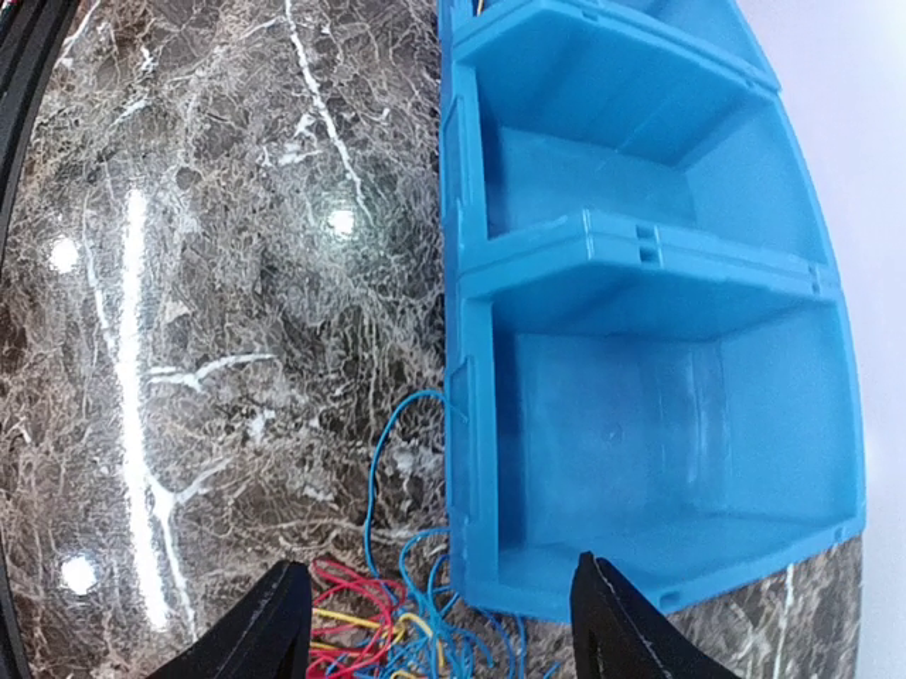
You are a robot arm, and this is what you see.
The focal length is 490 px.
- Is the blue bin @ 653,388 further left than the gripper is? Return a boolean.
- false
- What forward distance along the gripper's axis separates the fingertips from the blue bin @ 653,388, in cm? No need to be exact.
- Close to 20 cm.
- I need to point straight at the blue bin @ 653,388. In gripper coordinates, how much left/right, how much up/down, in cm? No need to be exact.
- It's 14 cm right and 7 cm down.
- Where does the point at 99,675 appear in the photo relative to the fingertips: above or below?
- In the photo, the point at 99,675 is below the fingertips.
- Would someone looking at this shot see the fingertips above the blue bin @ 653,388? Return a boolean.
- False.
